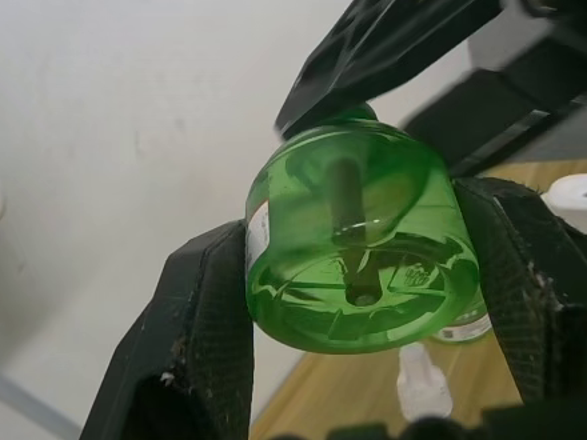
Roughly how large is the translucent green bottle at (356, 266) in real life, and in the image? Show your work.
True span ~ 4.6 cm
Edges: (311, 130), (384, 349)
Apparent span = sqrt((384 - 311)**2 + (349 - 130)**2) = 231 px
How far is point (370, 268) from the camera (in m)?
0.092
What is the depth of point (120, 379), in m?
0.064
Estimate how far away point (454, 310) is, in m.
0.100
